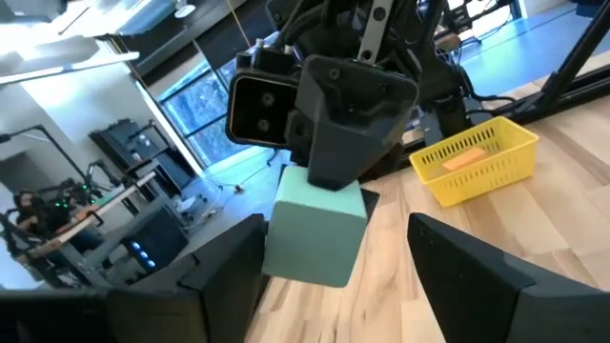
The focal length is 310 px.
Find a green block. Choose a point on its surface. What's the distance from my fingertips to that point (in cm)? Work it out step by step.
Where the fingertips would meet: pixel (336, 228), depth ≈ 11.0 cm
Green block: pixel (318, 215), depth ≈ 9.5 cm
Ahead = object depth - fingertip depth = 9.5 - 11.0 = -1.5 cm
Right of the fingertips ≈ -0.7 cm
Down from the fingertips ≈ -0.6 cm
Total distance = √(ahead² + right² + down²) = √((-1.5)² + (-0.7)² + (-0.6)²) = 1.8 cm
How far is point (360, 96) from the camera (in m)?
0.151
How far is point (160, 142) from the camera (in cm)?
445.9
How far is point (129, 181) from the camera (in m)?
3.563
